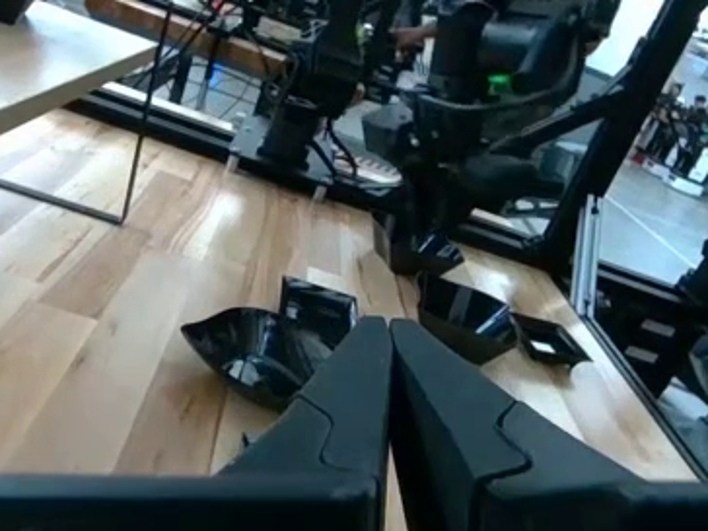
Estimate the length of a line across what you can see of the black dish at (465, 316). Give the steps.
True size ~ 8.6 cm
Edge pixels: (421, 299), (512, 345)
Size in pixels = sqrt((512 - 421)**2 + (345 - 299)**2) = 102 px
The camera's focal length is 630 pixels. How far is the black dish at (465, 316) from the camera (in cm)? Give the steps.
Distance from the camera = focal length * true size / size in pixels = 630 * 8.6 / 102 = 53.1 cm
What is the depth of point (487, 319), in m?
0.545
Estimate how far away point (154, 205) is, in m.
0.591
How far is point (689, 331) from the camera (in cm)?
91.1
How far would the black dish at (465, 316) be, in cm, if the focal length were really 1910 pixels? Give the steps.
Distance from the camera = focal length * true size / size in pixels = 1910 * 8.6 / 102 = 161.0 cm
